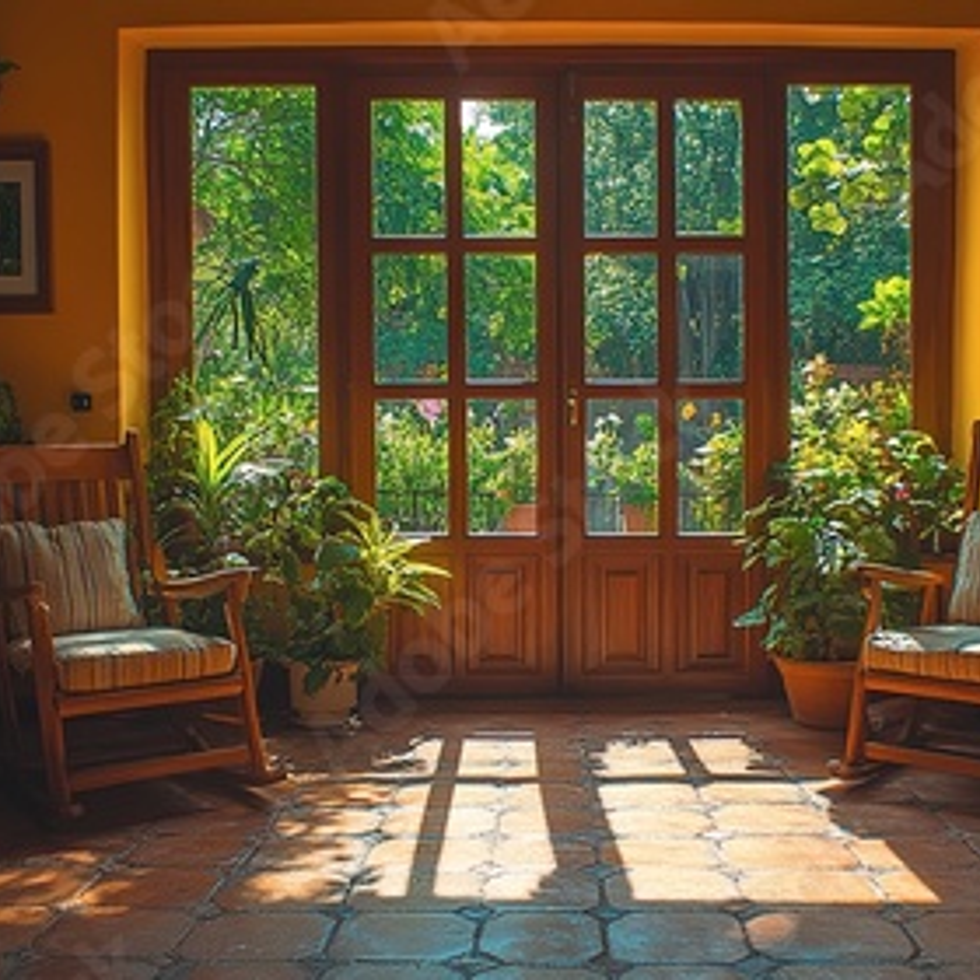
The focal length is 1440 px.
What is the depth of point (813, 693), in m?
4.668
